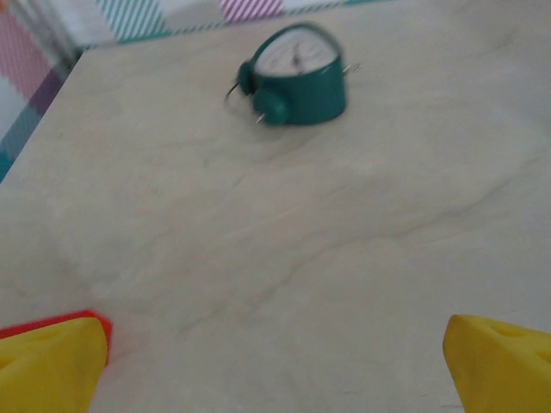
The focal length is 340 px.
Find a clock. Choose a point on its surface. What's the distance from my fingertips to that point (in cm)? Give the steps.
Where the fingertips would meet: pixel (273, 335), depth: about 9.3 cm
Clock: pixel (291, 79), depth: about 27.6 cm
Forward = object depth - fingertip depth = 27.6 - 9.3 = 18.3 cm
Right of the fingertips: about 1.6 cm
Down from the fingertips: about -14.0 cm
Straight-line distance = sqrt(forward^2 + right^2 + down^2) = sqrt(18.3^2 + 1.6^2 + (-14.0)^2) = 23.1 cm
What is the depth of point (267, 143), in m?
0.313
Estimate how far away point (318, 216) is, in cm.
25.6
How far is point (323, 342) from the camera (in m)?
0.203
